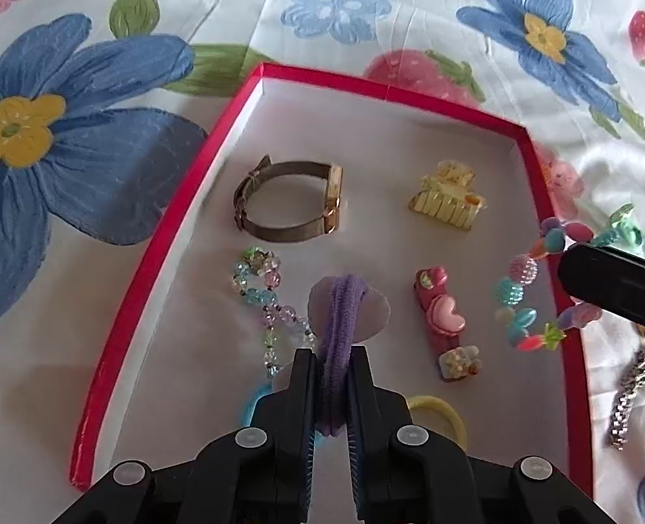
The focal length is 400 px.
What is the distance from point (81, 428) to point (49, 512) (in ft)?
0.139

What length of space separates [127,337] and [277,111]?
7.42 inches

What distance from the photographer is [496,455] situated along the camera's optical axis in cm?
16.0

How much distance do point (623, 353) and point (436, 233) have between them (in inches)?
6.20

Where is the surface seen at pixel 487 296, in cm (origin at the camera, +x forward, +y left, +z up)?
(21.1, -9.3, -2.0)

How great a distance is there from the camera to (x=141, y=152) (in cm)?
21.5

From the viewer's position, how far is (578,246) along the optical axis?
0.118m

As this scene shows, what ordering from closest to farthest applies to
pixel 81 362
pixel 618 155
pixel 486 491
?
pixel 486 491 < pixel 81 362 < pixel 618 155

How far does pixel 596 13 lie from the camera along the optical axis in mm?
434

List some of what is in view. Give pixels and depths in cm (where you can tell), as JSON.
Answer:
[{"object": "purple fabric hair tie", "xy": [342, 314]}, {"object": "pastel beaded bracelet", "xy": [530, 295]}, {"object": "shallow red-rimmed white box", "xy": [168, 243], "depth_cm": 18.2}]

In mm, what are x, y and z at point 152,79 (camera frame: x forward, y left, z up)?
(248, 123, 131)

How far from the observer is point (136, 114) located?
229 millimetres

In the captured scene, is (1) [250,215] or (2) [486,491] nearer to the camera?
(2) [486,491]

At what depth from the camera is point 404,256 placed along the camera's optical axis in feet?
0.717

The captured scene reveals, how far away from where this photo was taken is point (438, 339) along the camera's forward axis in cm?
18.7

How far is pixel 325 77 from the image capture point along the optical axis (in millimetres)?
273

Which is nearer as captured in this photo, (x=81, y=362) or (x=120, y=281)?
(x=81, y=362)

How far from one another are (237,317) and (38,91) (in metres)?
0.232
